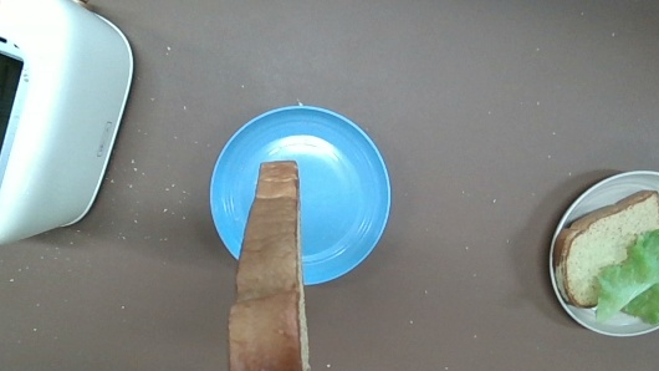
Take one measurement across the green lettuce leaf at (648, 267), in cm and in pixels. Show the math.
Physical size ≈ 10.6 cm
Edges: (645, 320), (651, 232)
Apparent size = sqrt((651 - 645)^2 + (320 - 232)^2) = 88 px
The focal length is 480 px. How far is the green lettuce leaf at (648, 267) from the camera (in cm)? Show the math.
Distance = focal length * physical size / apparent size = 480 * 10.6 / 88 = 57.8 cm
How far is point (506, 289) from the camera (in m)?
0.58
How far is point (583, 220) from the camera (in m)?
0.54
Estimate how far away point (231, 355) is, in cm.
11.8
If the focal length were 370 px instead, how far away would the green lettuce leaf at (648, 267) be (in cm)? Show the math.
Distance = focal length * physical size / apparent size = 370 * 10.6 / 88 = 44.6 cm
